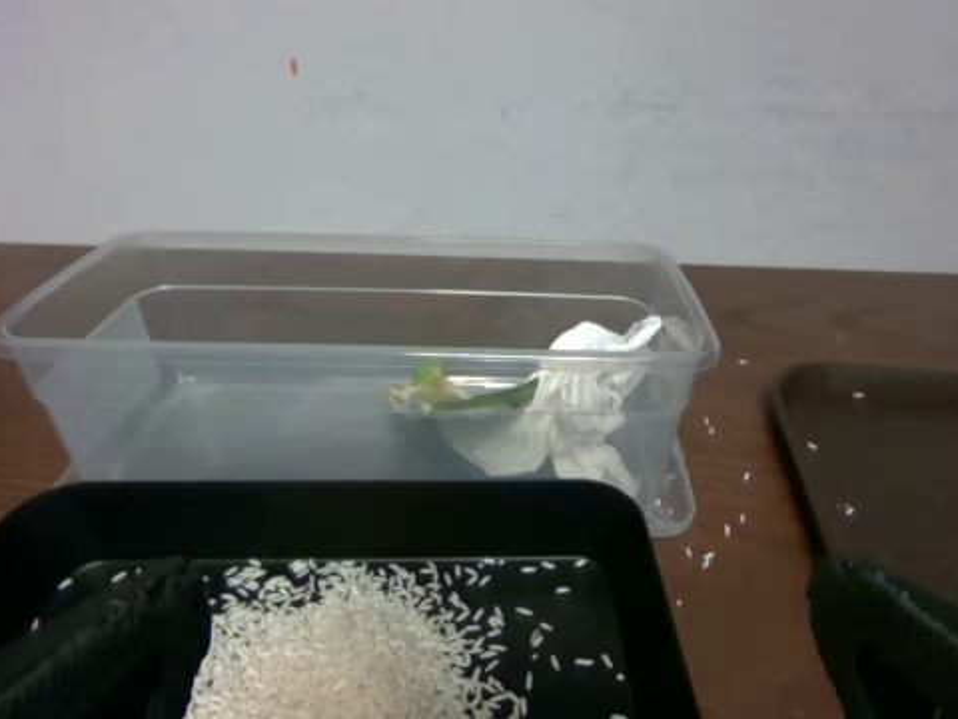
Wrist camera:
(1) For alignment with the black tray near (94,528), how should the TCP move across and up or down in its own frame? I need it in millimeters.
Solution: 186 millimeters to the left; 124 millimeters down
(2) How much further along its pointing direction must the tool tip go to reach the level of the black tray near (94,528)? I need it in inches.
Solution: 6 inches
